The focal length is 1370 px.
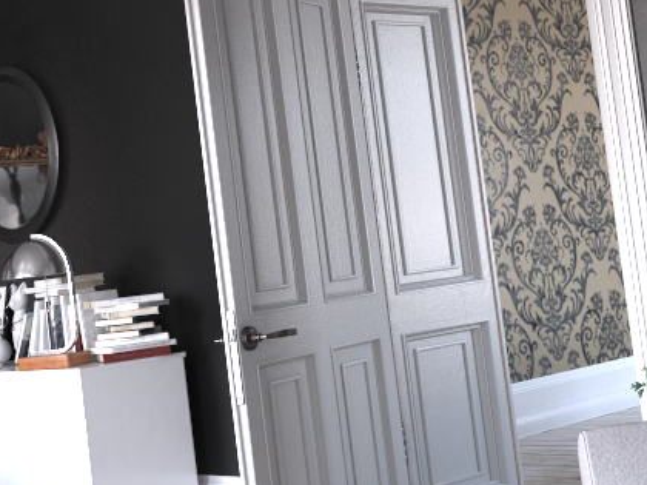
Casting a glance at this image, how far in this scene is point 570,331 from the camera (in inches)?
356

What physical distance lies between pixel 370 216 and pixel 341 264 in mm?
289

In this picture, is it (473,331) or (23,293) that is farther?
(23,293)

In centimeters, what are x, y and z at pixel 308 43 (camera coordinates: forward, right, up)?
(500, -5, 73)

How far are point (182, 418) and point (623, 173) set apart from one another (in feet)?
7.75

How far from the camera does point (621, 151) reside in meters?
4.50

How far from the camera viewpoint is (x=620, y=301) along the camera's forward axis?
948 centimetres

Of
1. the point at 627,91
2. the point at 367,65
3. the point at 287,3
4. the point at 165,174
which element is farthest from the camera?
the point at 165,174

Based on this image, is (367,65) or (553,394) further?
(553,394)

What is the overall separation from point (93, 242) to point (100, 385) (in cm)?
110

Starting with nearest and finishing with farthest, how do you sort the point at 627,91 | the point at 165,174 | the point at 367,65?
the point at 627,91, the point at 367,65, the point at 165,174

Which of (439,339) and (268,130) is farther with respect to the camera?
(439,339)

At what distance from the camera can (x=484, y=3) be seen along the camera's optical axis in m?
8.76

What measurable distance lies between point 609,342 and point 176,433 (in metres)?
4.26

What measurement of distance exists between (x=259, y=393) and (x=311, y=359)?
369 mm

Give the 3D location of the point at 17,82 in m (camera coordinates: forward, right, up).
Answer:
(6.84, -1.56, 0.82)

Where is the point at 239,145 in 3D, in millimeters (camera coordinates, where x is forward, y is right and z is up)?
(4515, -279, 322)

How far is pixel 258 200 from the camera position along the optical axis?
4579mm

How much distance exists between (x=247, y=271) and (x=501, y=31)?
4.86 metres

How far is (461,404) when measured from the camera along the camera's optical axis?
5630mm

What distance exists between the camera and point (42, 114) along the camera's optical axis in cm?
669

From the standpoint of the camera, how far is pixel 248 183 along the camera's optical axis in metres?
4.52

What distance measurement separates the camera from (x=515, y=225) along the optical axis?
8745 millimetres
